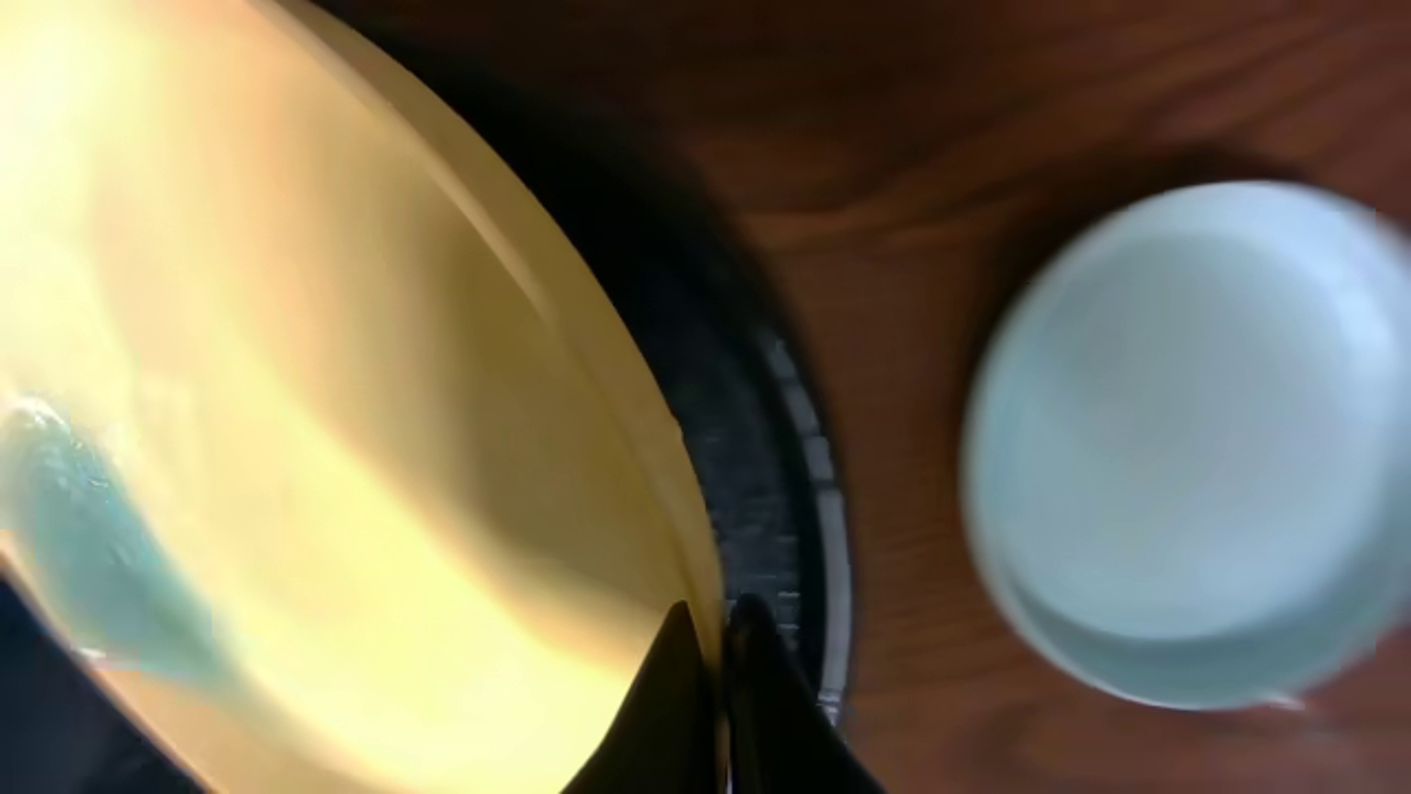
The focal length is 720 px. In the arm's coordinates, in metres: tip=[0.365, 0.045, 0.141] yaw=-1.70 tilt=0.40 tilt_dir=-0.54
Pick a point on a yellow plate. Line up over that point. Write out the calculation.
Yellow plate: pixel (287, 442)
Spot straight below the gripper: (628, 469)
Error right in the picture ~ -0.070 m
Error up in the picture ~ 0.022 m
Picture right, in the arm's axes = (cos(yaw), sin(yaw)) = (cos(-1.70), sin(-1.70)) = (-0.129, -0.992)
Picture up, in the arm's axes = (-sin(yaw), cos(yaw)) = (0.992, -0.129)
Move = error right * picture right + error up * picture up = -0.070 * (-0.129, -0.992) + 0.022 * (0.992, -0.129) = (0.031, 0.067) m
Goal = tip + move = (0.365, 0.045) + (0.031, 0.067) = (0.396, 0.112) m
Distance to move = sqrt(0.031**2 + 0.067**2) = 0.074 m
Lined up before moving (within 0.02 m)? 0.074 >= 0.02, so no
